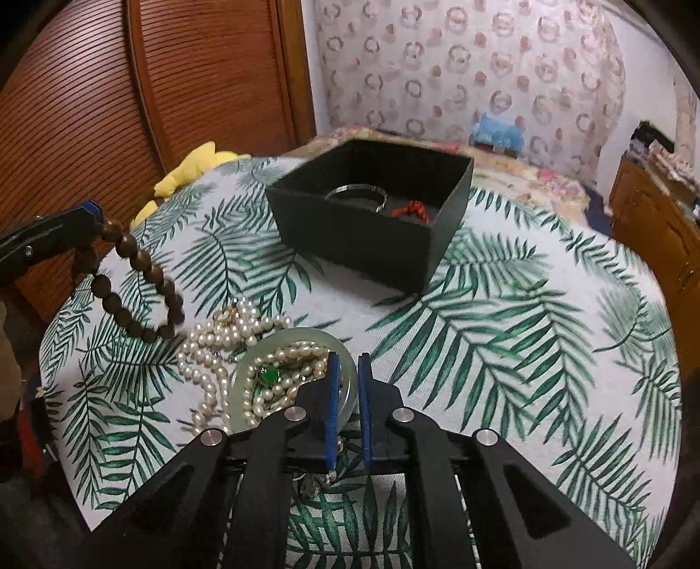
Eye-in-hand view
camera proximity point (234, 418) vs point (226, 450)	point (226, 450)
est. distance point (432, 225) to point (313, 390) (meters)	0.10
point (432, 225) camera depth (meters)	0.13
